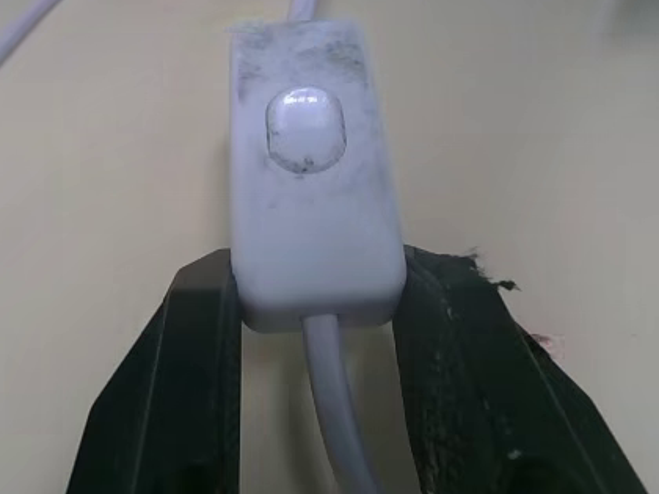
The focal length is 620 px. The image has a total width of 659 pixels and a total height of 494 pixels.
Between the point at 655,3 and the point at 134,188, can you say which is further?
the point at 655,3

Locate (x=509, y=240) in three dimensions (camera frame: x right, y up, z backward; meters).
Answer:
(0.035, 0.001, -0.126)

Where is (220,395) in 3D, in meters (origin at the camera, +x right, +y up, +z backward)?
(-0.012, -0.016, -0.066)

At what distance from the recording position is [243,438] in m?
0.10

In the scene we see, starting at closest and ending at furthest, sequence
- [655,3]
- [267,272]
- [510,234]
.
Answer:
[267,272], [510,234], [655,3]

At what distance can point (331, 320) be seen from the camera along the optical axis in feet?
0.28

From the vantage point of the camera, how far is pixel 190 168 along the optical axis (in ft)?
0.45

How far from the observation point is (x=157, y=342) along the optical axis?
71 millimetres

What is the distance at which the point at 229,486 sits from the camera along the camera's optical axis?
0.07m

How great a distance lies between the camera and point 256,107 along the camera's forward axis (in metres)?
0.10

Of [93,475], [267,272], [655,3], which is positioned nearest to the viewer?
[93,475]

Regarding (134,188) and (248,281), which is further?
(134,188)

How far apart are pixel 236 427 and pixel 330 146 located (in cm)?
4.1

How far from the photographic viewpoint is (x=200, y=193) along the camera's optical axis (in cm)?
13.2

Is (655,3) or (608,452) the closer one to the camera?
(608,452)

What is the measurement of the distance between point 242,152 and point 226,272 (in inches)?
0.74

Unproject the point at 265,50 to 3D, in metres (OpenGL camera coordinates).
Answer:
(-0.011, 0.033, -0.101)

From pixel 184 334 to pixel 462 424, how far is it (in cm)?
3.2

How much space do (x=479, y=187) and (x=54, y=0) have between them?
0.432 feet

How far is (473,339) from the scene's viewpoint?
2.78 inches

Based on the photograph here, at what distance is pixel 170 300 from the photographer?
0.08 metres
